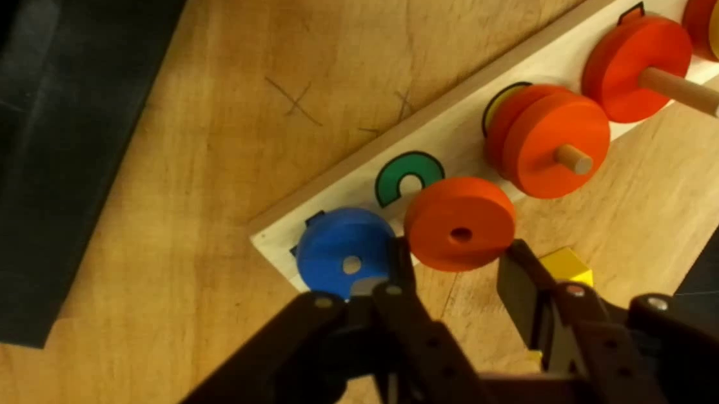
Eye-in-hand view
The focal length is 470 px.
the depth at the spot at pixel (261,133)? [centimeters]
16.3 cm
Tell me whether the spot at pixel (455,239) is closer to the camera than the spot at pixel (148,322).
yes
What is the distance between the camera and the spot at pixel (51,227)? [centimeters]
14.7 cm
camera to the spot at pixel (73,16) distance pls
[centimeters]
12.1 cm
From the camera, how far is the spot at pixel (662,193)? [centimeters]
22.7 cm
Can you tell how far the spot at pixel (211,319) is from the camera? [centimeters]
19.9 cm
I want to know how far the spot at pixel (455,239) is from the spot at pixel (73,16). [centimeters]
12.5 cm
What distance is there between the spot at pixel (51,227) and the spot at pixel (211,319)? [centimeters]
7.4 cm
